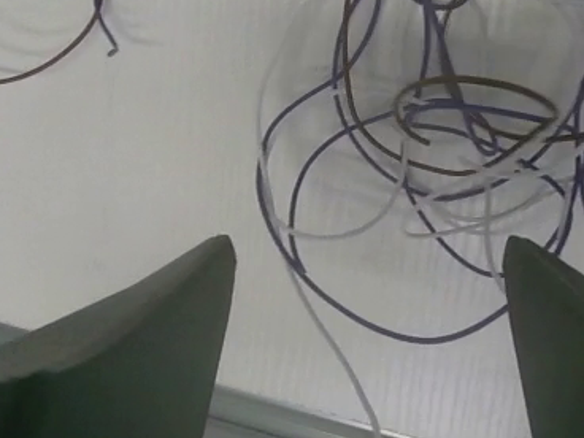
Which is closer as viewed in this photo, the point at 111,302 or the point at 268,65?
the point at 111,302

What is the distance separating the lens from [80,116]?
27.5cm

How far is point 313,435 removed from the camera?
291 mm

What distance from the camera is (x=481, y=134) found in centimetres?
21.6

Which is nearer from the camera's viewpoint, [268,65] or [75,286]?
[268,65]

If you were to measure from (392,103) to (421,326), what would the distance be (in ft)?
0.297

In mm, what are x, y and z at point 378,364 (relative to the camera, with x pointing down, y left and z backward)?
(60, -37, -264)

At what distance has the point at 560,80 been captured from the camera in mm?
200

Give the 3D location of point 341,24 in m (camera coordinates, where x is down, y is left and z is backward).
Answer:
(-0.071, -0.019, -0.222)

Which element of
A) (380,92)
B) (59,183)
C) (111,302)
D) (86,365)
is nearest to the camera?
(86,365)

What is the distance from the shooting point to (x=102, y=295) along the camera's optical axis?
1.000 feet

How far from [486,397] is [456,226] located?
7.5cm

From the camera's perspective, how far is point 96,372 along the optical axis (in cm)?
8.5

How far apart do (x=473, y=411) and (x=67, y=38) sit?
227 millimetres

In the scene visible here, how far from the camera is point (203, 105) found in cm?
25.3

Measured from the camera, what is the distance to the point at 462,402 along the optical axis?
256 mm

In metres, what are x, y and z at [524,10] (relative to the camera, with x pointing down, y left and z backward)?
(-0.071, -0.078, -0.198)

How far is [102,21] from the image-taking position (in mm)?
257

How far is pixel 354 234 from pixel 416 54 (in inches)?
2.92

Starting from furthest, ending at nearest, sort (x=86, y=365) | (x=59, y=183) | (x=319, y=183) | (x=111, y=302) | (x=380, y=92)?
(x=59, y=183) → (x=319, y=183) → (x=380, y=92) → (x=111, y=302) → (x=86, y=365)

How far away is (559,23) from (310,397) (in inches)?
7.36

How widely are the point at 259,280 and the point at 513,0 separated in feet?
0.494

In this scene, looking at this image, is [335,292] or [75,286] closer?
[335,292]
